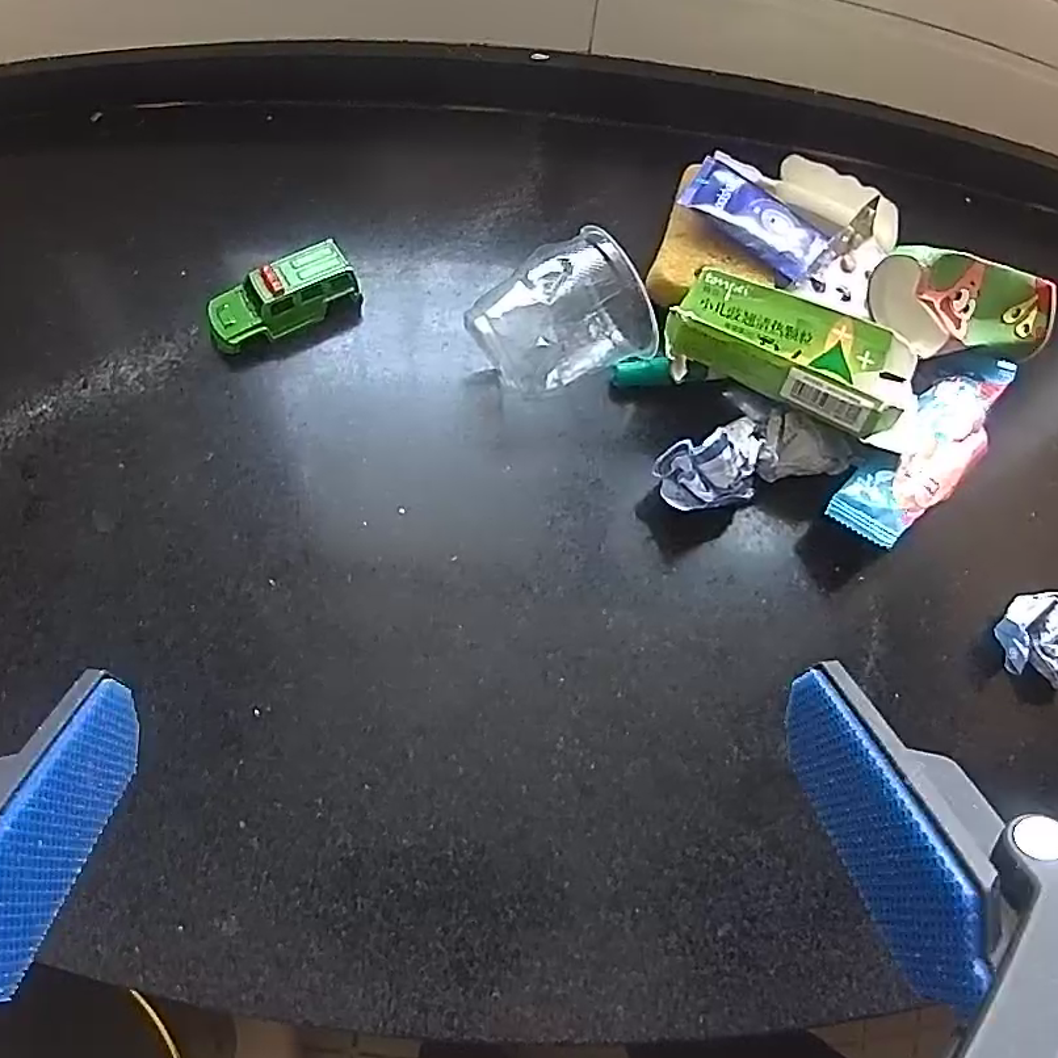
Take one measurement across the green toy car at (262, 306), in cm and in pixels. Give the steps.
True span: about 8.1 cm
Endpoints: (210, 329), (351, 268)
Span in pixels = sqrt((351 - 210)^2 + (329 - 268)^2) = 154 px
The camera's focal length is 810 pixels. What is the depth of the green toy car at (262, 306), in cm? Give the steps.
Distance = focal length * true span / span in pixels = 810 * 8.1 / 154 = 42.6 cm
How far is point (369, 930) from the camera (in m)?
0.27
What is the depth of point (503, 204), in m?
0.47
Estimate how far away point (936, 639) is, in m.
0.33
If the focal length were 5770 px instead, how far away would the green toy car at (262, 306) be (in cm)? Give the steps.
Distance = focal length * true span / span in pixels = 5770 * 8.1 / 154 = 303.5 cm
